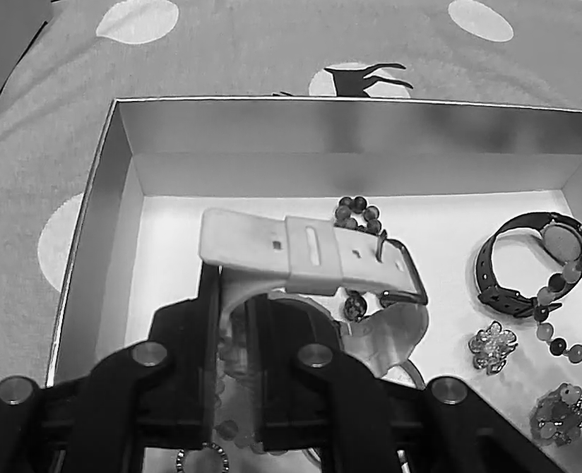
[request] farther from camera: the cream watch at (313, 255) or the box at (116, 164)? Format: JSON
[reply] {"answer": "box"}
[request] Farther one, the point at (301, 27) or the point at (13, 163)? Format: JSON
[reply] {"answer": "point at (301, 27)"}
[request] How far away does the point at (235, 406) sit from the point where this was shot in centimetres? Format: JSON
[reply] {"answer_cm": 17.6}
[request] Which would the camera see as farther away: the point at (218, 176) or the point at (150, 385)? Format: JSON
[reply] {"answer": "point at (218, 176)"}
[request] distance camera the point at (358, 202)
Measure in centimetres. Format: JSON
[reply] {"answer_cm": 22.6}
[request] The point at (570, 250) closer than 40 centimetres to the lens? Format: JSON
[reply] {"answer": true}
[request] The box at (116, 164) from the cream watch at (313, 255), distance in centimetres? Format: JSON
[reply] {"answer_cm": 10.6}
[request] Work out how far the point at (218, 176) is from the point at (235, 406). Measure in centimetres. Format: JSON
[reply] {"answer_cm": 11.1}
